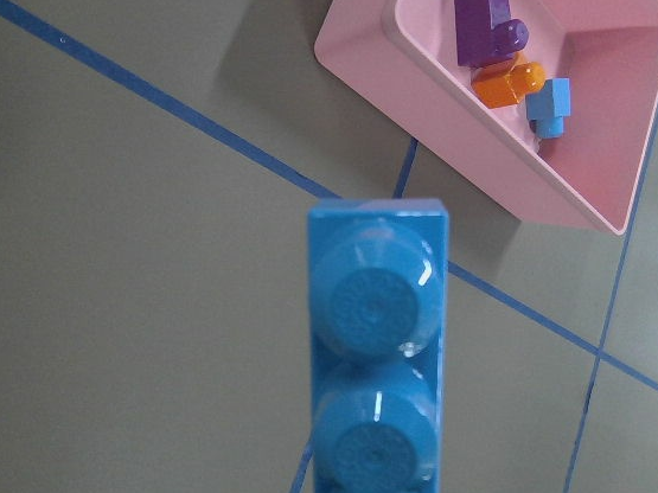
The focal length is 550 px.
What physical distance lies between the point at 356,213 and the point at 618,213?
18.53 inches

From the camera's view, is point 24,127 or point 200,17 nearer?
point 24,127

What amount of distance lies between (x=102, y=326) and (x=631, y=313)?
0.673 m

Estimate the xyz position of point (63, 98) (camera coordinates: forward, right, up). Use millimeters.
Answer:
(312, -150, 84)

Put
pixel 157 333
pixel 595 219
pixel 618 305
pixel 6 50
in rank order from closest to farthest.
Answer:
pixel 6 50 < pixel 157 333 < pixel 595 219 < pixel 618 305

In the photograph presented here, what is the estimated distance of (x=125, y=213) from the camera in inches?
13.20

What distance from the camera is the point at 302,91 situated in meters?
0.407

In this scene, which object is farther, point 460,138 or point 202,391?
point 460,138

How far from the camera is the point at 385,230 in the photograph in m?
0.118

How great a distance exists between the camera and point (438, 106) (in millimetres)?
396

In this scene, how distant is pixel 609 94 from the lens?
56.6 centimetres

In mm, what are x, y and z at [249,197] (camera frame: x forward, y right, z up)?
(385, -55, 34)

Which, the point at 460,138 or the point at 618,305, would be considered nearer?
the point at 460,138

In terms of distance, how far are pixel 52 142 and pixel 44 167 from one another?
0.049 ft

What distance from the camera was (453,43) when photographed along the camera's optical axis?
497mm

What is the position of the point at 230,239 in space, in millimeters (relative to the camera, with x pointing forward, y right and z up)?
(378, -67, 5)

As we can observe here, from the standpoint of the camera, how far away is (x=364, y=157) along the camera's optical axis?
0.445 metres

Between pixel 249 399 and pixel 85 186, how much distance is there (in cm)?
18.2

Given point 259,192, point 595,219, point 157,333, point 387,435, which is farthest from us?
point 595,219

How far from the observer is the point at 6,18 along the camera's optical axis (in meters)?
0.292

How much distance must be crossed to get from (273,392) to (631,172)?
387 millimetres

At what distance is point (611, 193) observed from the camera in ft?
1.713

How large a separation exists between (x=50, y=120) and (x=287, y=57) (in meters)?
0.168
